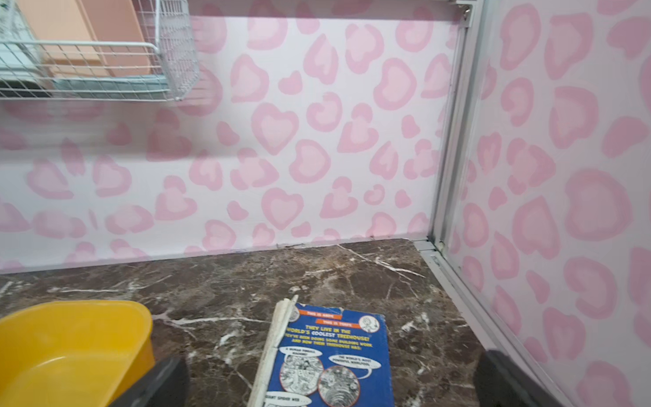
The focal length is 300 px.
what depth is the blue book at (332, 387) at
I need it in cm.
27 cm from the camera.
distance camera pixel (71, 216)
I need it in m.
It's 0.48 m away.
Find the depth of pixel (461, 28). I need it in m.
0.44 m or so.
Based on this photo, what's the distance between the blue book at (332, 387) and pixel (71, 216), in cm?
Roughly 49 cm.
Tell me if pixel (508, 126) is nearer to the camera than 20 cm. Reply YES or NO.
NO
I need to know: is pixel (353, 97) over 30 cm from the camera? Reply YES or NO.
YES
